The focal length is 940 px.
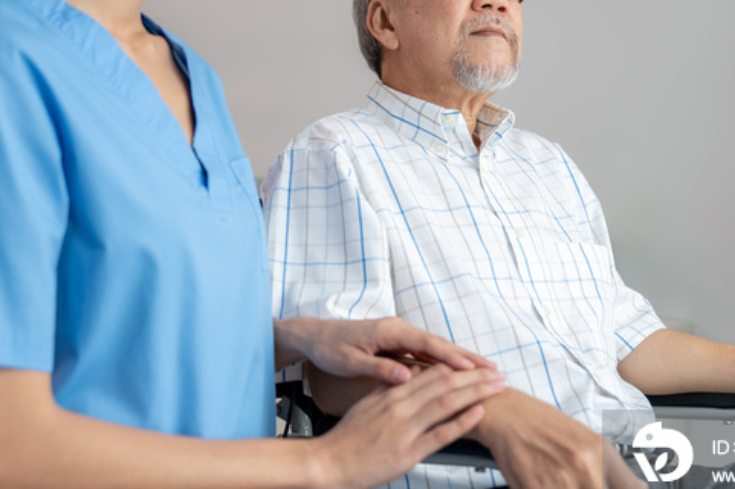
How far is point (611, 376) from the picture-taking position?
4.38ft

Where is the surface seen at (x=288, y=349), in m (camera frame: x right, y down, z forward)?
(-0.09, 0.12, 1.04)

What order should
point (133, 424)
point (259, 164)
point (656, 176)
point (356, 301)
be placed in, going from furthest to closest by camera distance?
point (259, 164) > point (656, 176) > point (356, 301) > point (133, 424)

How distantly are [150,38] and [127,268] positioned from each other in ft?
0.99

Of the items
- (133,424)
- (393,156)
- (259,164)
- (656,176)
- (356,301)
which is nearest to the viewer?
(133,424)

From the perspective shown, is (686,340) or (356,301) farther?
(686,340)

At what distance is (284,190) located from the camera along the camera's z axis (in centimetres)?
132

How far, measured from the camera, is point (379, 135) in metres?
1.44

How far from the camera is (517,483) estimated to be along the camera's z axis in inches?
31.8

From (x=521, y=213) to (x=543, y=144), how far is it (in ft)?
0.87

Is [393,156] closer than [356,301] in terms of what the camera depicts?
No

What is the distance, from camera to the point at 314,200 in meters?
1.31

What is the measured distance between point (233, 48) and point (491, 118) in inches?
64.9

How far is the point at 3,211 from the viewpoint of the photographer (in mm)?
663

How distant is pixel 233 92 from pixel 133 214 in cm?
237

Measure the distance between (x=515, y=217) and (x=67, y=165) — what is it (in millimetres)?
827

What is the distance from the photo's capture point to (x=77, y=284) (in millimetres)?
739

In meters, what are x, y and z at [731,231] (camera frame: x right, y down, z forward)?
(0.91, -0.03, 2.36)

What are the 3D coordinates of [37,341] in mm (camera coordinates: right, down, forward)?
(-238, 70, 676)

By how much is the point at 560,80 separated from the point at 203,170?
1.86 meters

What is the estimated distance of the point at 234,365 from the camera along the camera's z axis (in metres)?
0.86

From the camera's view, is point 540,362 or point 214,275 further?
point 540,362

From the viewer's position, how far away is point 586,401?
1.24 m
